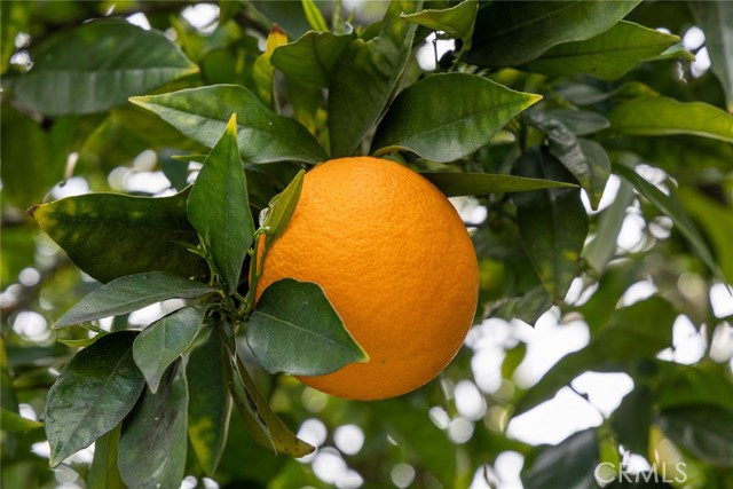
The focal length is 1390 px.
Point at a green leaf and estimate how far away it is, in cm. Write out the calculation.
Location: (250, 121)
Edge pixels: (131, 99), (325, 154)
Span in the image = √((325 - 131)² + (154 - 99)²) = 202 px
Physical span ≈ 7.2 cm
Depth = focal length · physical span / span in the image = 1390 · 7.2 / 202 = 49.5 cm
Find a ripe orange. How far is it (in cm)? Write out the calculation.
Location: (381, 271)
Edge pixels: (340, 159), (423, 384)
Span in the image = √((423 - 340)² + (384 - 159)²) = 240 px
Physical span ≈ 7.9 cm
Depth = focal length · physical span / span in the image = 1390 · 7.9 / 240 = 45.8 cm
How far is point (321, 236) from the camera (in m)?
0.457
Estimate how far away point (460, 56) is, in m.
0.528
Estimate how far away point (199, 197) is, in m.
0.454
